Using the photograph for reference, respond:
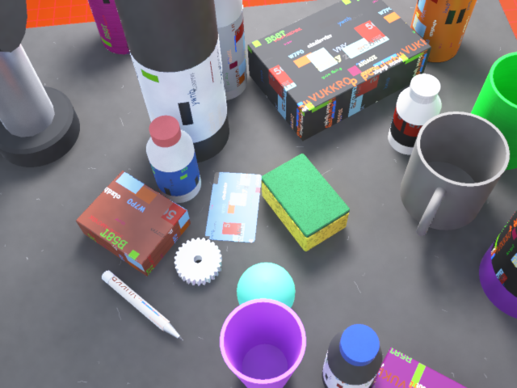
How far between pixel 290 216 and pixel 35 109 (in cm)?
30.2

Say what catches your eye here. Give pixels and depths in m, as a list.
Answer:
- bottle [352, 358]: 0.455 m
- gear [201, 268]: 0.604 m

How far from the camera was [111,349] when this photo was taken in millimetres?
577

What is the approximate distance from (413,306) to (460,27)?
0.341 metres

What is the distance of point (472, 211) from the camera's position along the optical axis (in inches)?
23.77

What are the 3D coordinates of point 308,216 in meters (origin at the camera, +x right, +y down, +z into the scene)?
(0.051, 0.023, 0.601)

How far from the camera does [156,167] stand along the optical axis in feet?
1.980

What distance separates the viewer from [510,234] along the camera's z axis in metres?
0.522

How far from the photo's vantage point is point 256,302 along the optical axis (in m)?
0.500

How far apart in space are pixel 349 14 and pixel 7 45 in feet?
1.301

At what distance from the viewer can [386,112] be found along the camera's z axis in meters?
0.714

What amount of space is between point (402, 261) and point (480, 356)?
0.385 ft

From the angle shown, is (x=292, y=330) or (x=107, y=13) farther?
(x=107, y=13)

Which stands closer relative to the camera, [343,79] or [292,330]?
[292,330]

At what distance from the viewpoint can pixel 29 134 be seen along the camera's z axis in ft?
2.181

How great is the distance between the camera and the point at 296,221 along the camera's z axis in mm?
598

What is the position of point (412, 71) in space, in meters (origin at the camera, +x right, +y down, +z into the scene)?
(0.187, -0.149, 0.713)

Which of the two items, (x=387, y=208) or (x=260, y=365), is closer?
(x=260, y=365)
